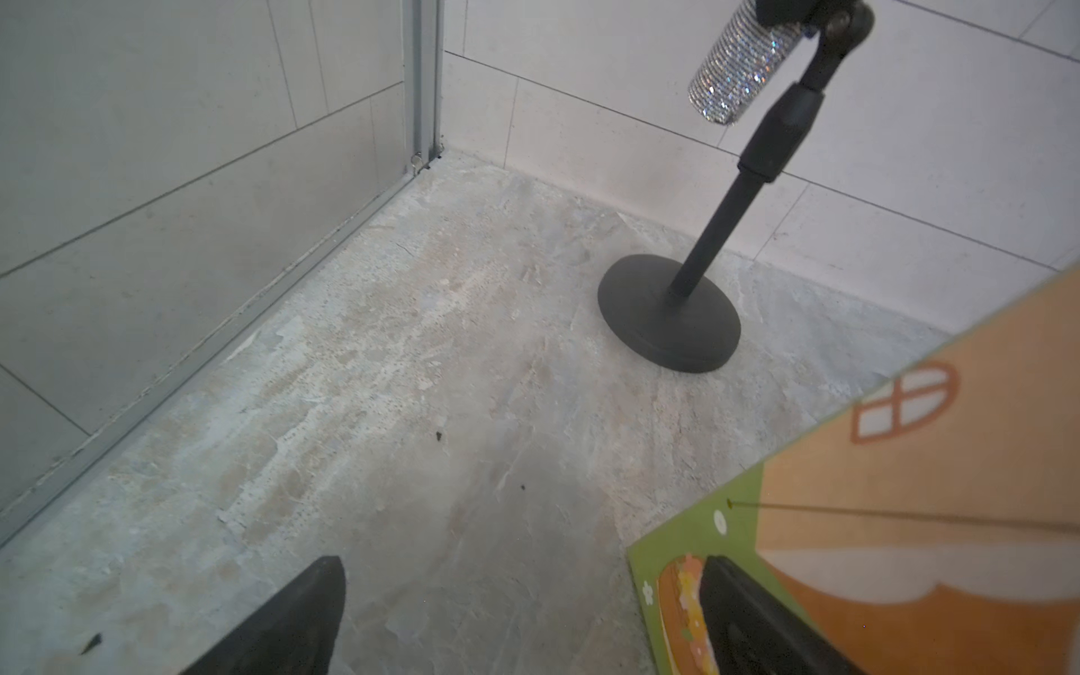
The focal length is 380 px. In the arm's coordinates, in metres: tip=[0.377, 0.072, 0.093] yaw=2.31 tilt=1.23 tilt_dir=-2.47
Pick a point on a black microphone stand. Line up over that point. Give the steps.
Black microphone stand: pixel (673, 315)
Where the gripper would land: (486, 625)
Offset right in the image ≈ 0.126 m
Offset up in the image ≈ 0.184 m
Image right, in the arm's axes = (cos(yaw), sin(yaw)) = (cos(2.31), sin(2.31)) = (-0.674, 0.739)
Image up, in the arm's axes = (-sin(yaw), cos(yaw)) = (-0.739, -0.674)
Move = offset right × image right + offset up × image up = 0.126 × (-0.674, 0.739) + 0.184 × (-0.739, -0.674) = (-0.221, -0.031) m
Goal = tip + move = (0.377, 0.072) + (-0.221, -0.031) = (0.156, 0.041) m
Length of the move = √((-0.221)² + (-0.031)²) = 0.223 m
Lined up already (within 0.02 m)? 0.223 ≥ 0.02, so no
